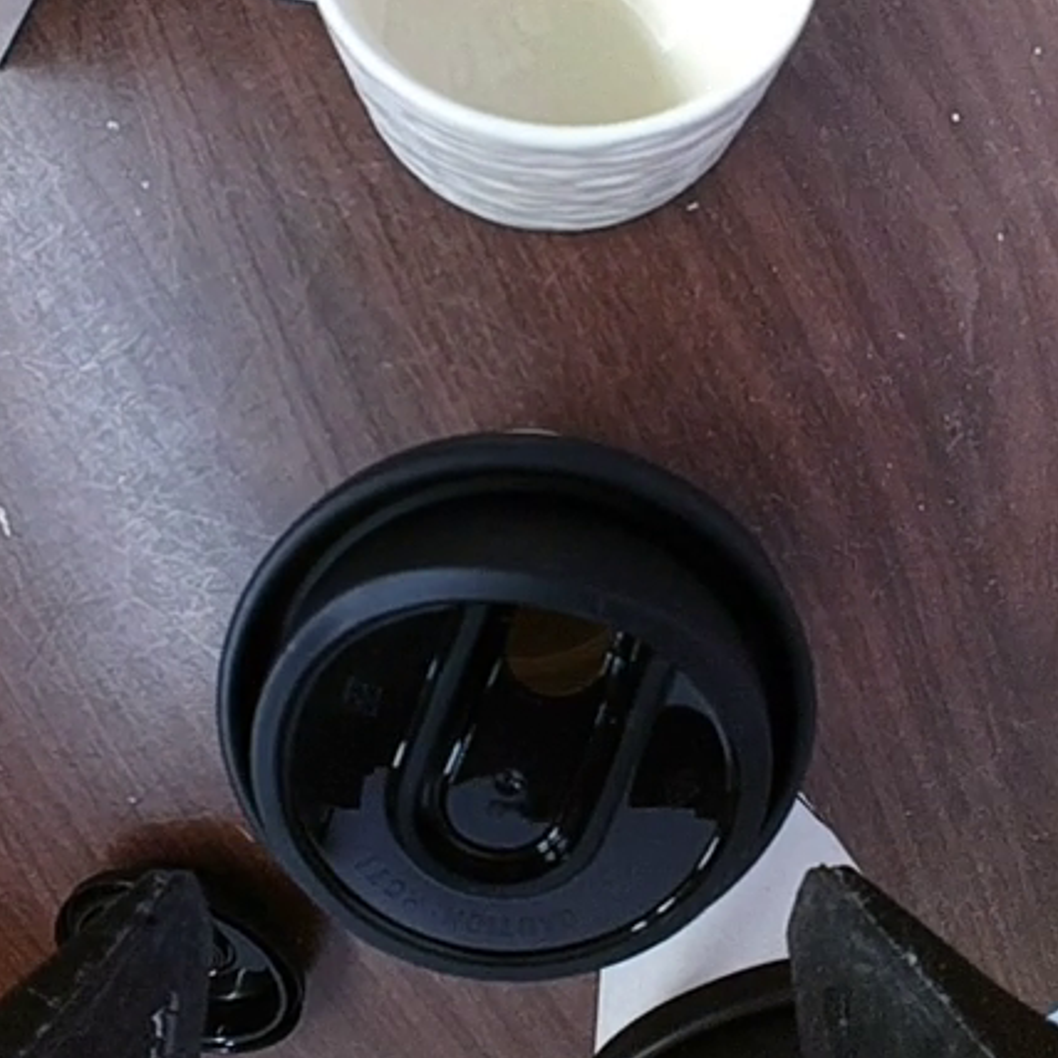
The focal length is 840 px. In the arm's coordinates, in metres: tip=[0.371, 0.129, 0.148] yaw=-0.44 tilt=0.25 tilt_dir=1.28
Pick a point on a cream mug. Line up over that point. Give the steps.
Cream mug: at (558, 53)
Where the gripper would land: (502, 869)
Offset right in the picture ~ 0.014 m
Offset up in the picture ~ 0.145 m
Picture right, in the arm's axes = (cos(yaw), sin(yaw)) = (cos(-0.44), sin(-0.44)) = (0.905, -0.426)
Picture up, in the arm's axes = (-sin(yaw), cos(yaw)) = (0.426, 0.905)
Move = offset right * picture right + offset up * picture up = 0.014 * (0.905, -0.426) + 0.145 * (0.426, 0.905) = (0.074, 0.125) m
Target = tip + move = (0.371, 0.129) + (0.074, 0.125) = (0.445, 0.254) m
Length of the move = sqrt(0.074**2 + 0.125**2) = 0.145 m
Lined up before moving (within 0.02 m)? 0.145 >= 0.02, so no
